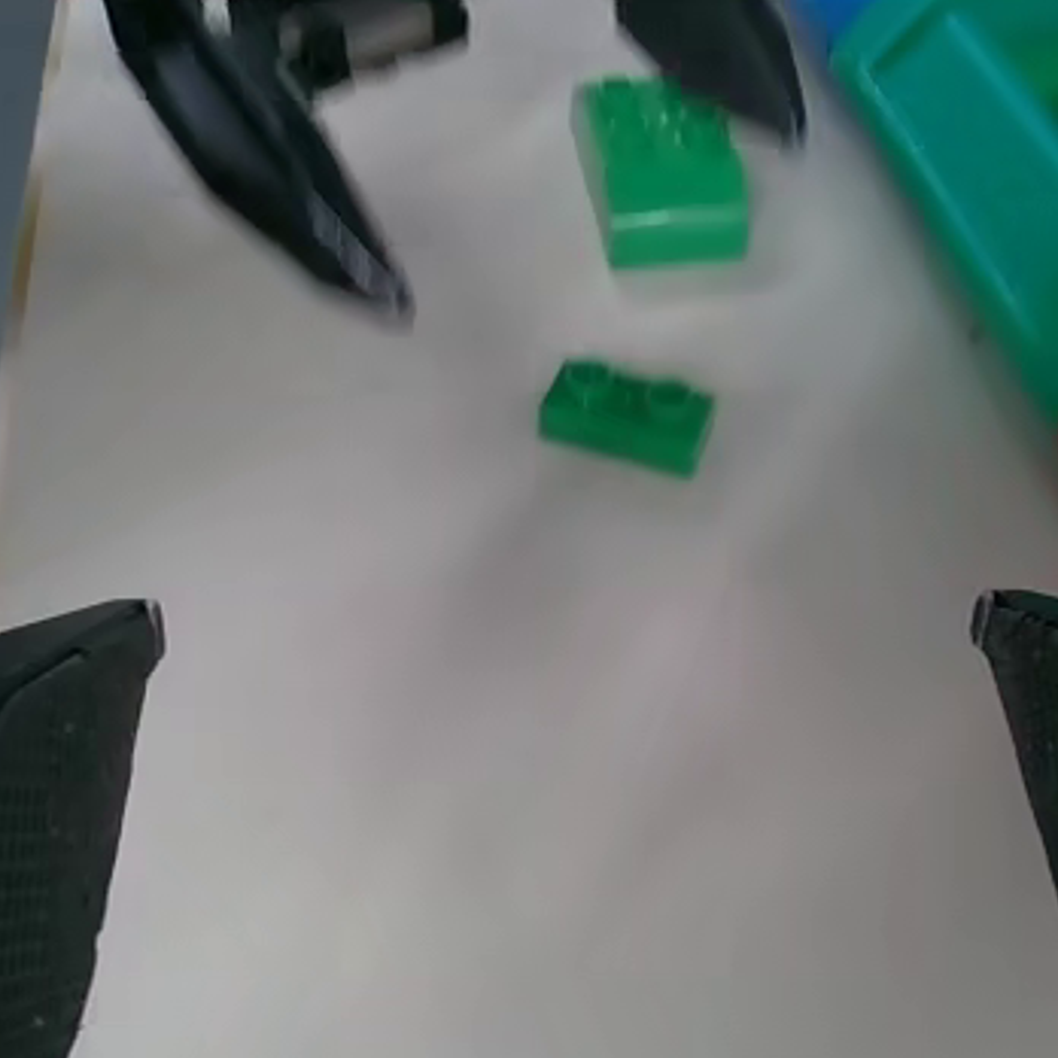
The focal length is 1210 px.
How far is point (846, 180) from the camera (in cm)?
29.1
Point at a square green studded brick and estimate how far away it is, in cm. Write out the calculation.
Position in the image: (661, 159)
Edge pixels: (588, 176), (742, 164)
Apparent span = √((742 − 588)² + (176 − 164)²) = 154 px
Actual span ≈ 3.5 cm
Depth = focal length × actual span / apparent span = 1210 × 3.5 / 154 = 27.5 cm
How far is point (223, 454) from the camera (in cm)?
23.9
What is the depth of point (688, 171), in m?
0.272
